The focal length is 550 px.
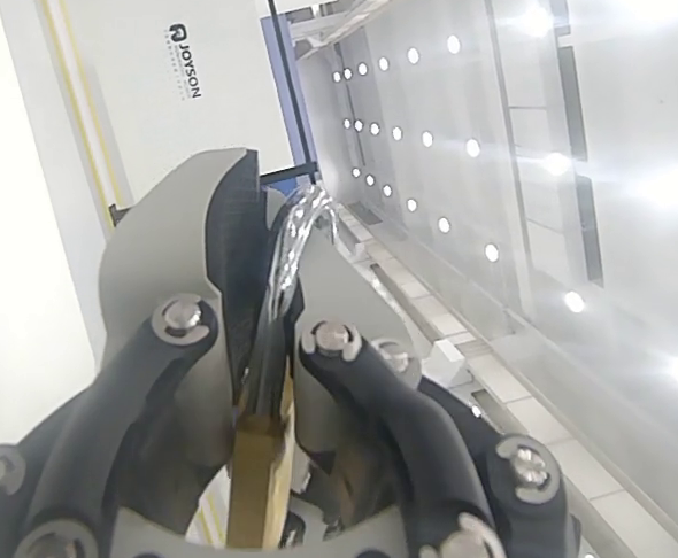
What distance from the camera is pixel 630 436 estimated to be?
25.220 ft

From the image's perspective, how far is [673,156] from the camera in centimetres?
579.5

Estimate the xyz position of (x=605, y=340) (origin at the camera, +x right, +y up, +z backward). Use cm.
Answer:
(344.3, -77.8, -760.2)

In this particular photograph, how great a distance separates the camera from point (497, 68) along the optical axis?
773.9 centimetres

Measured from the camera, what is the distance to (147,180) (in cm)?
298.3

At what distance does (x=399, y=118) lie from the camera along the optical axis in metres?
10.028

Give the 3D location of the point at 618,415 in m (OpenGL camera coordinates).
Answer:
(3.649, -1.760, -7.770)

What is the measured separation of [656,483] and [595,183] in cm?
390.0

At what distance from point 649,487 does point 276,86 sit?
292.59 inches

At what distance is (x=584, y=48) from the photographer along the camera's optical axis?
6.300 meters

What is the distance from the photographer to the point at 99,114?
281.5 cm

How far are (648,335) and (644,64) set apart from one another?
10.351 ft

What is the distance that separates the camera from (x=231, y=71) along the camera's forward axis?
2810 mm

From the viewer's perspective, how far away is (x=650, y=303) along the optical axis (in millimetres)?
6731

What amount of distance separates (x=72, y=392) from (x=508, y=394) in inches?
344.06

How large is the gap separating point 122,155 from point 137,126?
0.612 ft

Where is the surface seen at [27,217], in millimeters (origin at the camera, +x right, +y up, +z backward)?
(-308, 58, -510)
